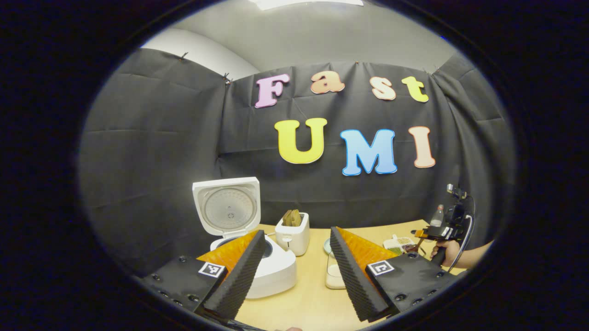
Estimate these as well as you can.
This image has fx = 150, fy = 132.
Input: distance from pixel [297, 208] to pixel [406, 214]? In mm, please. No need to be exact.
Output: around 768 mm
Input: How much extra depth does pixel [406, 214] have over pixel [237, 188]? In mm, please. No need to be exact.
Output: around 253 mm
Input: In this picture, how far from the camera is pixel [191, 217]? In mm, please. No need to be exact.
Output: around 781 mm
